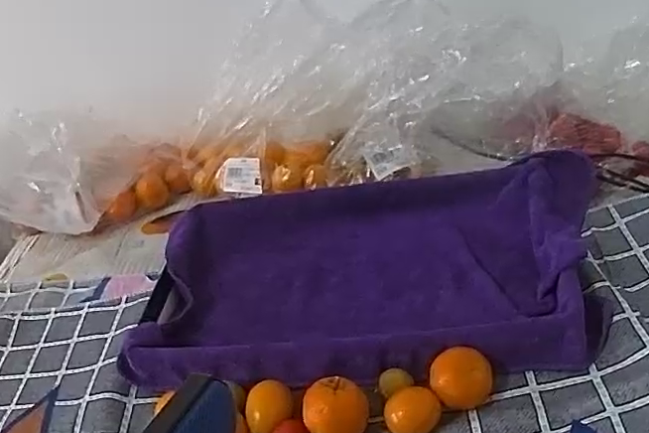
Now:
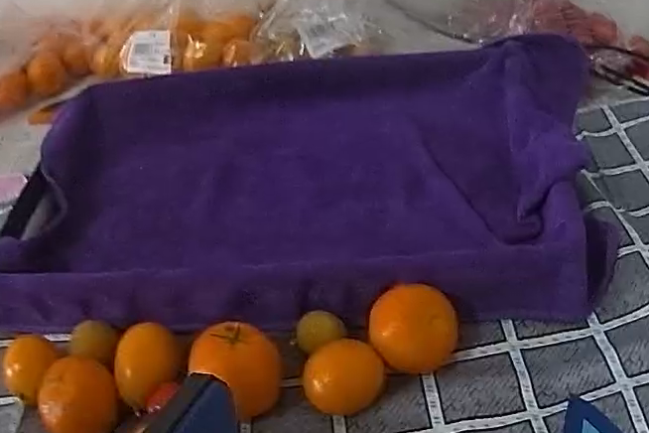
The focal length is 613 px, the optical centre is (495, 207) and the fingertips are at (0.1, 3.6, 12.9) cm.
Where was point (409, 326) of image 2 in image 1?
[456, 376]
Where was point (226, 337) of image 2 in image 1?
[330, 386]
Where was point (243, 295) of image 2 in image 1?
[337, 359]
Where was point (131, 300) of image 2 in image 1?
[255, 365]
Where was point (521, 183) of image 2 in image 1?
[540, 271]
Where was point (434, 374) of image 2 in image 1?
[476, 410]
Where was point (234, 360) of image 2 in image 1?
[336, 402]
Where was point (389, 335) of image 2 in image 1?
[443, 383]
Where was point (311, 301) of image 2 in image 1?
[387, 362]
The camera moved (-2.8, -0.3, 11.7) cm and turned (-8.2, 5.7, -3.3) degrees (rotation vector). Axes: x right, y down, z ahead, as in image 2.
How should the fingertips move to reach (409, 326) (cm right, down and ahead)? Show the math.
Match in image 1: (456, 376)
Lens distortion: too large to triangulate
Depth ≈ 25.4 cm
Right of the camera = (x − centre x) × depth / focal length = (409 − 495) × 25.4 / 613 = -3.6 cm
Down from the camera = (y − centre y) × depth / focal length = (326 − 207) × 25.4 / 613 = 4.9 cm
Offset = (right, down, depth) − fingertips = (-3.6, 4.9, 25.4) − (0.1, 3.6, 12.9) = (-3.7, 1.3, 12.5) cm
Between the fingers? no
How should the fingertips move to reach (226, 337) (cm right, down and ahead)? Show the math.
Match in image 1: (330, 386)
Lens distortion: large, but it mostly cancels out here
Corrected for the turn = (330, 386) rotated by (8.2, -5.7, 3.3) degrees = (261, 287)
Shift in y = 287 − 337 = -50 px
Pixels from centre = 287 − 207 = 80 px
Depth = (focal length × move down − pixels from centre × move ahead) / shift = (613 × (-0.3) − 80 × 11.7) / (-50) = (-183.9 − 936) / (-50) = -1119.9 / (-50) = 22.4 cm
Right of the camera ≈ -10.7 cm
Down from the camera ≈ 5.2 cm
Offset = (right, down, depth) − fingertips = (-10.7, 5.2, 22.4) − (0.1, 3.6, 12.9) = (-10.8, 1.6, 9.5) cm
Between the fingers? no
